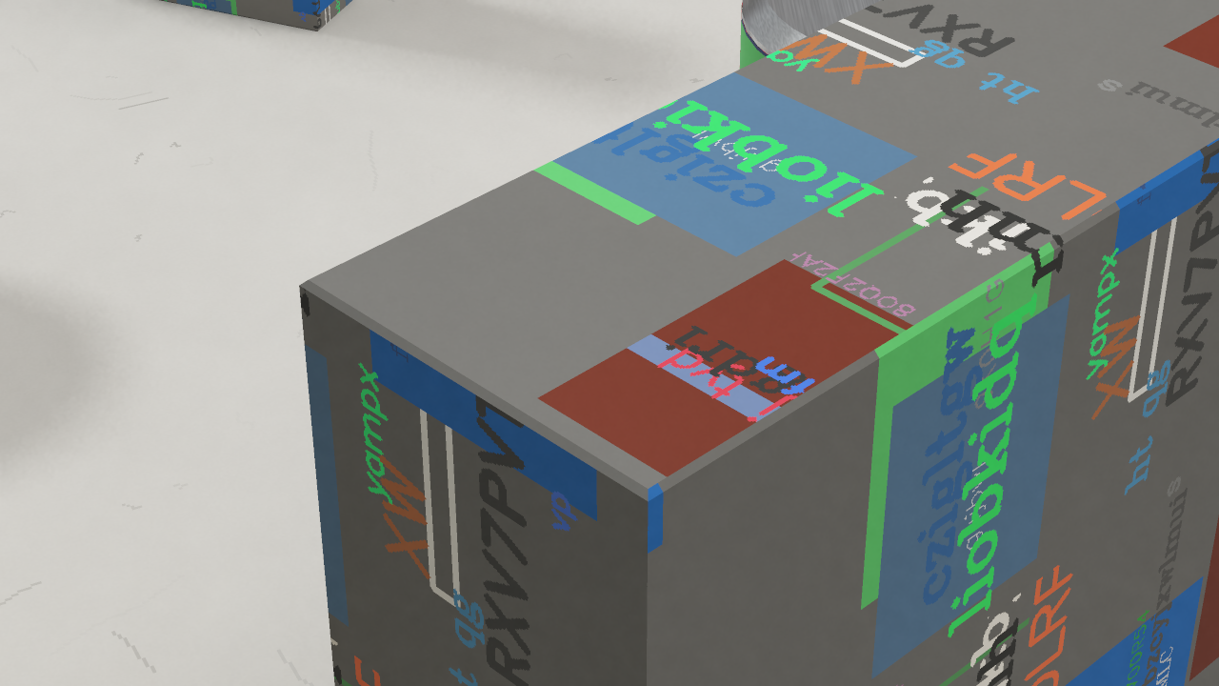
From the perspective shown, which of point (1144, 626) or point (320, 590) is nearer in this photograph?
point (1144, 626)

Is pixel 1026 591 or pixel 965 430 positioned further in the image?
pixel 1026 591

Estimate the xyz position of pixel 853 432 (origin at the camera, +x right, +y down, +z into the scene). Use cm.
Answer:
(2.8, 1.0, 27.5)

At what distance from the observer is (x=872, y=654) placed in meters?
0.30

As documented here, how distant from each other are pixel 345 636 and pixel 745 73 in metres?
0.09

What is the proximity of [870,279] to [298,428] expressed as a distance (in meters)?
0.27

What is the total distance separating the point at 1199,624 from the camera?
0.37m

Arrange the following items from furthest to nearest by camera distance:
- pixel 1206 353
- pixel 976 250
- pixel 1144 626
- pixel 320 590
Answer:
pixel 320 590, pixel 1144 626, pixel 1206 353, pixel 976 250

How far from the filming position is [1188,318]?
12.81 inches

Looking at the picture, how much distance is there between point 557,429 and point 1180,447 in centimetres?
11.8

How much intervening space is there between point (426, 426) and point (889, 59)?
93mm

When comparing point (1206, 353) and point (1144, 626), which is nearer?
point (1206, 353)

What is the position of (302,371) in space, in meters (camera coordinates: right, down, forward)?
(-0.071, 0.006, 0.557)

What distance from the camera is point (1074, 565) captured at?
33.2 centimetres

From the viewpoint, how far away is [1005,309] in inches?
11.36

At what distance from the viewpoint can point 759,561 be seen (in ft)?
0.89

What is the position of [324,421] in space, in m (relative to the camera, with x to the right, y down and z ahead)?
(-0.035, 0.010, 0.294)

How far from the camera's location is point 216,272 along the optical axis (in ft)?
1.94

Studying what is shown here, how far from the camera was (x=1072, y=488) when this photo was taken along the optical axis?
32.2 centimetres

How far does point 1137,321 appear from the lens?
12.40 inches

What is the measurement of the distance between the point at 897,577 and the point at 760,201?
0.05 meters

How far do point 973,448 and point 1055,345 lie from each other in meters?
0.02

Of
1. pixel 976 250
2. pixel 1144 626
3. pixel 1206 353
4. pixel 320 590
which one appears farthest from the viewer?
pixel 320 590
